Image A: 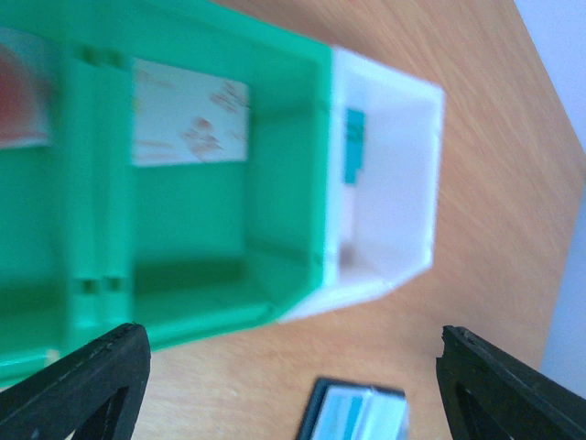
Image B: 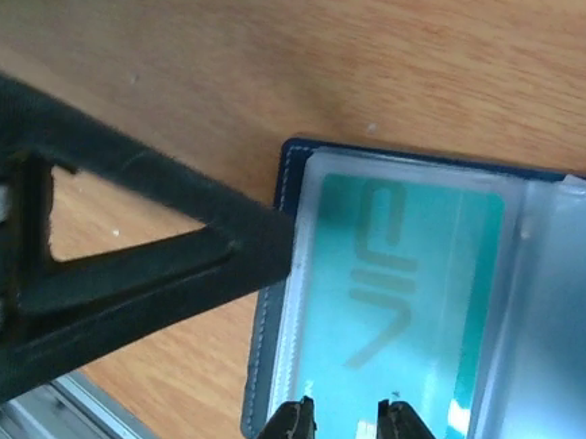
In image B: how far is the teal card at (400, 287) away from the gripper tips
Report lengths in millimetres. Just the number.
59
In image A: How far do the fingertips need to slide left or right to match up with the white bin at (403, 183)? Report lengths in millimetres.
right by 89
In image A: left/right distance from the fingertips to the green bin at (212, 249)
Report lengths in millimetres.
left by 59
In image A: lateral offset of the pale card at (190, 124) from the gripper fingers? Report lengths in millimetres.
left by 68
